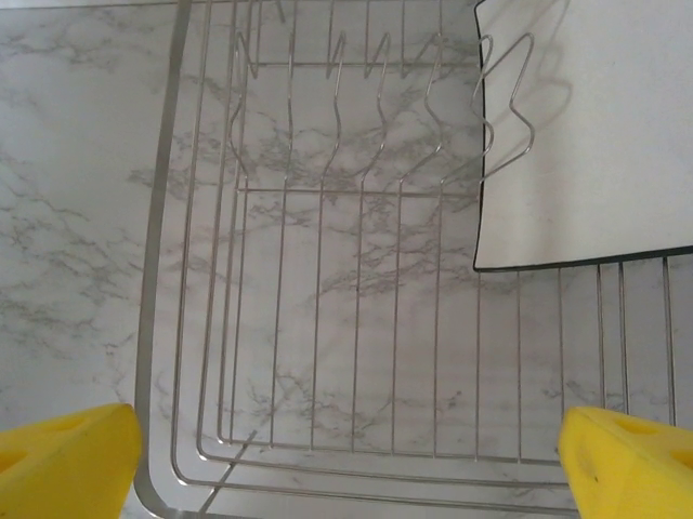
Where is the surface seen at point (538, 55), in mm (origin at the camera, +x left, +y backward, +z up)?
(-132, -289, 142)

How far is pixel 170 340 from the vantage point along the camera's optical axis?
13.98 inches

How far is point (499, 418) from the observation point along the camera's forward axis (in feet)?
1.08

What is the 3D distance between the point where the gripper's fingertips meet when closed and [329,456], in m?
0.27

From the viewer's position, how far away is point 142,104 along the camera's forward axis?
15.08 inches

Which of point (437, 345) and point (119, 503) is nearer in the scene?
point (119, 503)

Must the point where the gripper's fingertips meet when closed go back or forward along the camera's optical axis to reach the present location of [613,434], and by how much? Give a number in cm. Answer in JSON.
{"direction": "back", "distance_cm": 1.7}

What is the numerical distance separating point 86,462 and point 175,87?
255mm

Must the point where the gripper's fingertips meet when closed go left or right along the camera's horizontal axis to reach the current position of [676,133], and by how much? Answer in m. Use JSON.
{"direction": "right", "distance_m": 0.160}

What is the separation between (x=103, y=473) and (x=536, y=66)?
0.33 metres

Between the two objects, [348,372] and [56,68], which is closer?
[348,372]

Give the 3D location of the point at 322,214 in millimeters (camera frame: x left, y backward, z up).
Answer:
(20, -357, 41)

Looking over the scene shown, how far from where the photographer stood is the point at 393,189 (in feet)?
1.17

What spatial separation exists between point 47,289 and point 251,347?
191 mm

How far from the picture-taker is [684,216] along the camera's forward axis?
0.629ft

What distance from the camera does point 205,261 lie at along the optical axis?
361 millimetres

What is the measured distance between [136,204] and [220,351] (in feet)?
0.49

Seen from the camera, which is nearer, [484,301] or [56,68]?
[484,301]

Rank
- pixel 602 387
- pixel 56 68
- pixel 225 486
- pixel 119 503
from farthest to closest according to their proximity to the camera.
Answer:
1. pixel 56 68
2. pixel 602 387
3. pixel 225 486
4. pixel 119 503

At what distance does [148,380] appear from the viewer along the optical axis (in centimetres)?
24.7

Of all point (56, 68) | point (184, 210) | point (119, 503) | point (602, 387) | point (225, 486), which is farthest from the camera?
point (56, 68)

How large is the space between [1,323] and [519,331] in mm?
438

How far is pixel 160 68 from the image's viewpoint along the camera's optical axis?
387mm

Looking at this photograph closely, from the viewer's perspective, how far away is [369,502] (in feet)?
1.07

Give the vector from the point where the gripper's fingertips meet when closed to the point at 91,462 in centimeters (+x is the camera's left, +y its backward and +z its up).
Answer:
(4.8, 1.5, -0.1)

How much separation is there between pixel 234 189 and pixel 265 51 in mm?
130

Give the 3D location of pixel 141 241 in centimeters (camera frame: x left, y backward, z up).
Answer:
(17.7, -36.7, 1.9)
